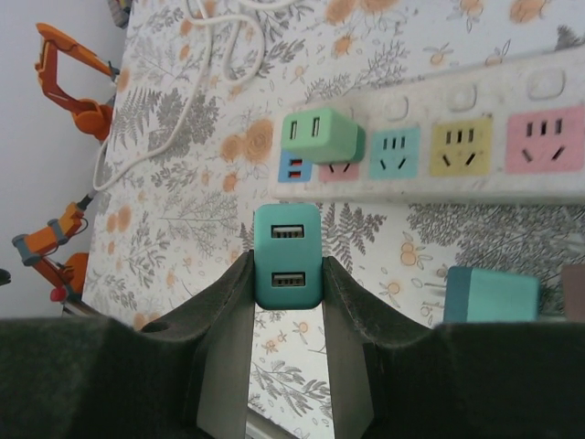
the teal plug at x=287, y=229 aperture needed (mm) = 25
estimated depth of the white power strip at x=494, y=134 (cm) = 20
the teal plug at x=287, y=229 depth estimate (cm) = 14
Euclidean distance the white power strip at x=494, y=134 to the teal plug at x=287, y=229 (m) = 0.14
